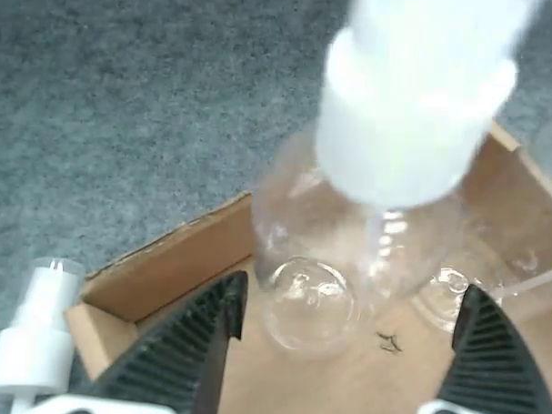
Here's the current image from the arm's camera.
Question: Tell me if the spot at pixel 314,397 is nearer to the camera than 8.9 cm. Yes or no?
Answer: no

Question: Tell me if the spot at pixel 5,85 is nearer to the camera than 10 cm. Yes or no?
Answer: no

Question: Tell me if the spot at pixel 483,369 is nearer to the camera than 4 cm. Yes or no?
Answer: no

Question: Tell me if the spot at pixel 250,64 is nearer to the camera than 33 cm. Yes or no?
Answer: yes

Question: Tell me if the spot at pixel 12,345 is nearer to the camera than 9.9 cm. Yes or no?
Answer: no

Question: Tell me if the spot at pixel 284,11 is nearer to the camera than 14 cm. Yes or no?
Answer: no

